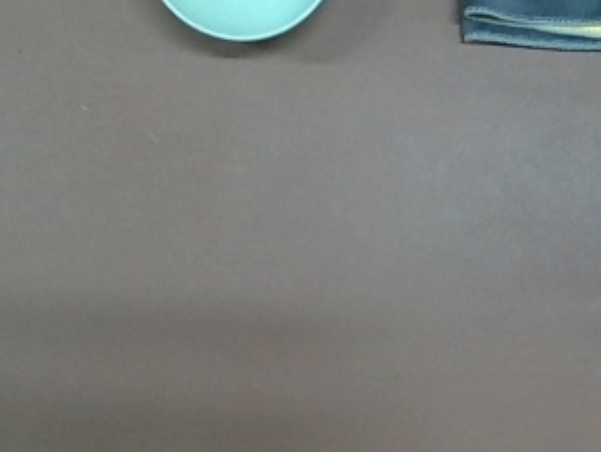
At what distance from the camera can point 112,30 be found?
62.5cm

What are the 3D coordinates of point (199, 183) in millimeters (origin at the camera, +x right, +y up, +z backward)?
(-74, 31, -618)

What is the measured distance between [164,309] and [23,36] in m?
0.23

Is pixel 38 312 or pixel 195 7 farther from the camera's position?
pixel 38 312

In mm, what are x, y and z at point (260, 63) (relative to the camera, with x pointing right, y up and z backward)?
(-29, 120, -614)

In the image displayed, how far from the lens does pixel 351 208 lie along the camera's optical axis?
0.61 m

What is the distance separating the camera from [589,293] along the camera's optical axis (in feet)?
1.93

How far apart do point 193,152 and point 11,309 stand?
0.19 meters

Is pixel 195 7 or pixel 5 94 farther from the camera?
pixel 5 94

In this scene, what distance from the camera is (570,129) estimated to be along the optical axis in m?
0.59

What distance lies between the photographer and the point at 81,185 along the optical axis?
2.058ft

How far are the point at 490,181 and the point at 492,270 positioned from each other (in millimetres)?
67

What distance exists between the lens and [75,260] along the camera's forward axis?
62.8 cm

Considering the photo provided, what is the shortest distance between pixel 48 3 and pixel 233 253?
23.0cm

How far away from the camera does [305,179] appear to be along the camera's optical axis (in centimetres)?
61.1

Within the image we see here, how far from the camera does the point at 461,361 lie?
59.8 centimetres

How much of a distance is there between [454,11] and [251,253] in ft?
0.77

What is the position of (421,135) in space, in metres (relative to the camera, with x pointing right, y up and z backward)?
(0.091, 0.067, -0.602)

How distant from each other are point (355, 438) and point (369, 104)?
0.831 ft

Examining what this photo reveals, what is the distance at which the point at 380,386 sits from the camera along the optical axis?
60.4 centimetres
